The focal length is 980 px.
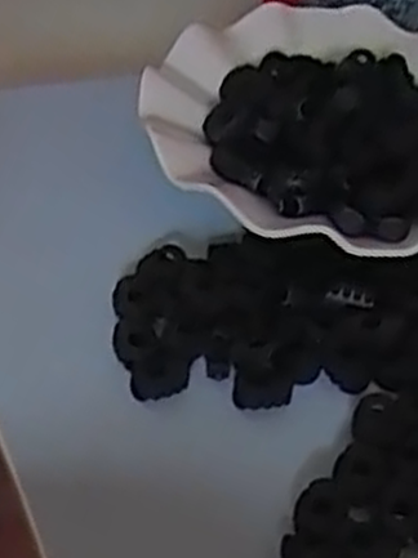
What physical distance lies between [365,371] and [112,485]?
10.3cm

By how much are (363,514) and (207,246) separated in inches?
5.74

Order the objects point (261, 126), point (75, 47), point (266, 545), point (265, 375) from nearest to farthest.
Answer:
point (266, 545)
point (265, 375)
point (261, 126)
point (75, 47)

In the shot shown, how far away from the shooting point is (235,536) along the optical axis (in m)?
0.31

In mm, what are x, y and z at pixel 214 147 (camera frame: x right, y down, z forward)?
(3, -57, 450)

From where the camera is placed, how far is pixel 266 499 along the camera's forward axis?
1.054 feet

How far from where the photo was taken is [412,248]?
1.282 feet

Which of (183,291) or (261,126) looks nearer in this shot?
(183,291)

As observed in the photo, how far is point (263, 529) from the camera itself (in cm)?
31.4

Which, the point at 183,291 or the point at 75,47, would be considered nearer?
the point at 183,291

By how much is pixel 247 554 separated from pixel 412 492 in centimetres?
5.9

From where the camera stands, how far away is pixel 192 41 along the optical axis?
0.52 m

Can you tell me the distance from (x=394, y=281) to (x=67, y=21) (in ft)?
2.47

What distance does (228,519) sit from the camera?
1.039 feet

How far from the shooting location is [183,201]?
42.4 cm

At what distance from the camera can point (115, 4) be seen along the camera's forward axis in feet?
3.34

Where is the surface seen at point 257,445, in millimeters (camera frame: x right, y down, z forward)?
(17, 58, 342)

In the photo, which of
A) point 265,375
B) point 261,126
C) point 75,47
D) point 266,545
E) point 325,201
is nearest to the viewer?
point 266,545

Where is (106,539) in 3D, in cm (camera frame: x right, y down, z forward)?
(-3.3, 8.4, 31.2)

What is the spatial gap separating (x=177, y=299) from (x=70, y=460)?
0.08 m

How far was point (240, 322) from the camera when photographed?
0.37 m

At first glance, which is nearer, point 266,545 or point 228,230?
point 266,545

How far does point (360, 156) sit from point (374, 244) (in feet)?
0.12
